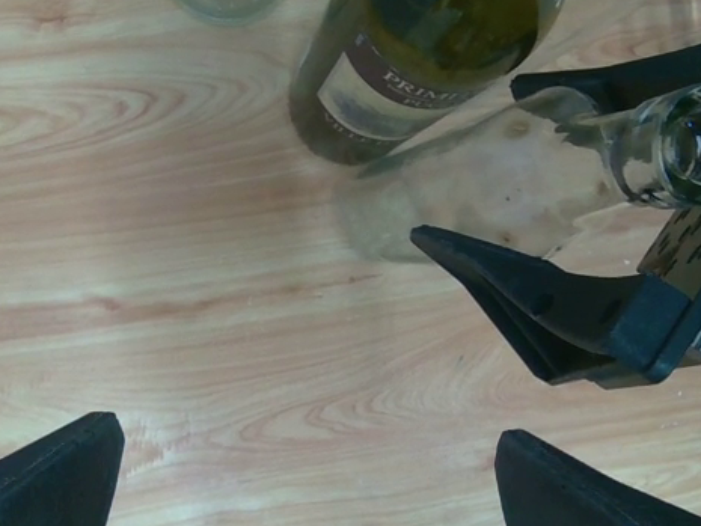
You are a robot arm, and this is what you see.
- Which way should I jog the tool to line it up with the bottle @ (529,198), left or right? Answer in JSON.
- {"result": "right"}
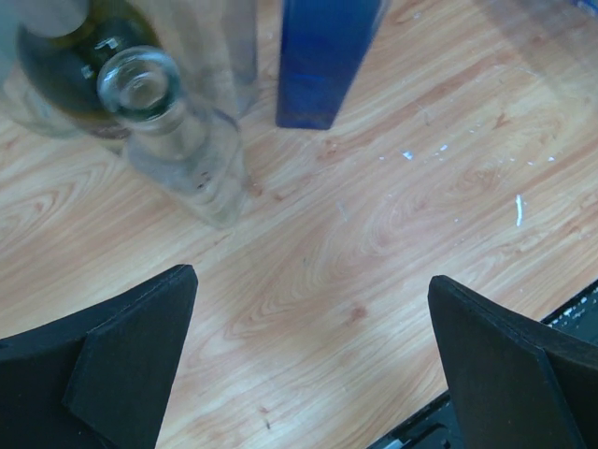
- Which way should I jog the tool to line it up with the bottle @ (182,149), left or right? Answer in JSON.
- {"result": "left"}
